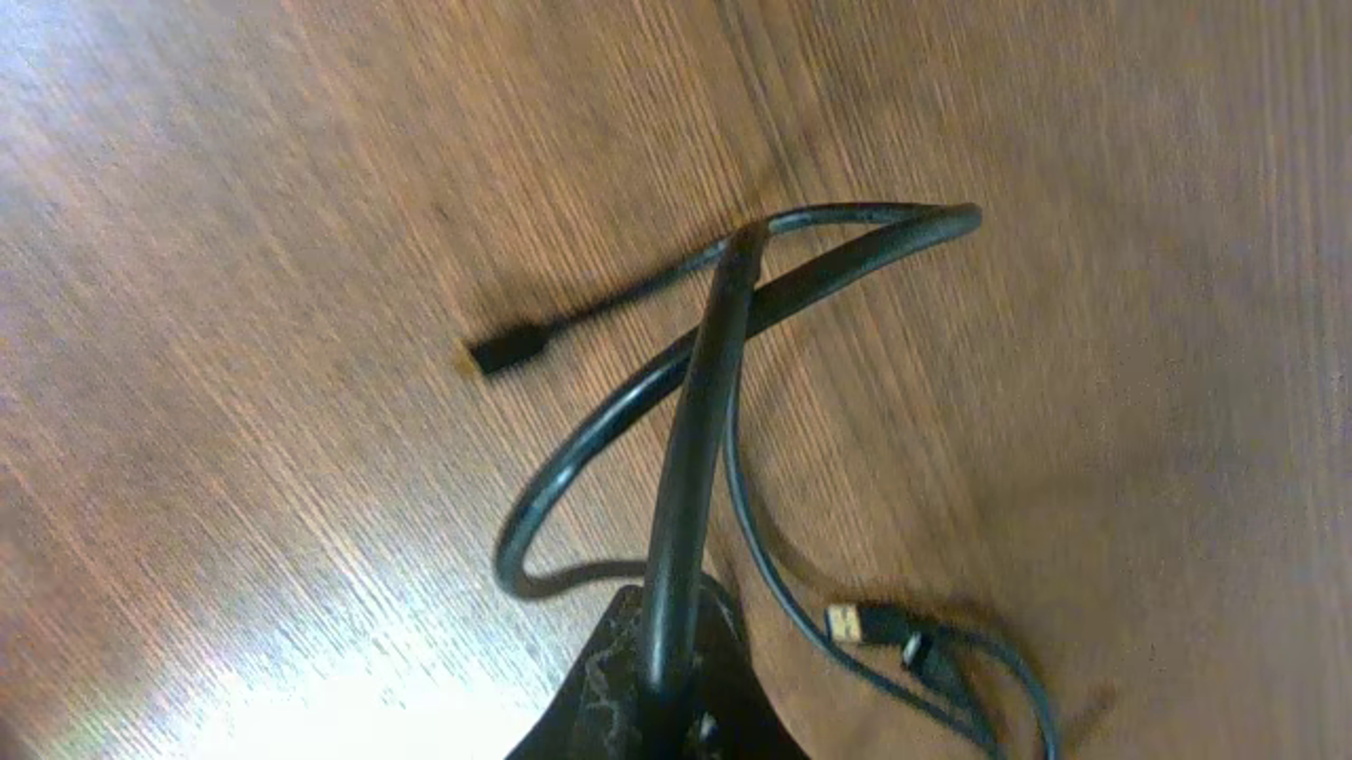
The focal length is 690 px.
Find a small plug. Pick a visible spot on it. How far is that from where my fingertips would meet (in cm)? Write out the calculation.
Where the fingertips would meet: pixel (671, 623), depth ~ 9.5 cm
Small plug: pixel (514, 347), depth ~ 21.4 cm
Forward = object depth - fingertip depth = 21.4 - 9.5 = 11.9 cm
Right of the fingertips ~ -5.0 cm
Down from the fingertips ~ -4.4 cm
Distance = sqrt(forward**2 + right**2 + down**2) = sqrt(11.9**2 + (-5.0)**2 + (-4.4)**2) = 13.6 cm
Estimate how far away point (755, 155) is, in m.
0.212
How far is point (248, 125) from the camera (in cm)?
18.5
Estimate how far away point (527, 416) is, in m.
0.221
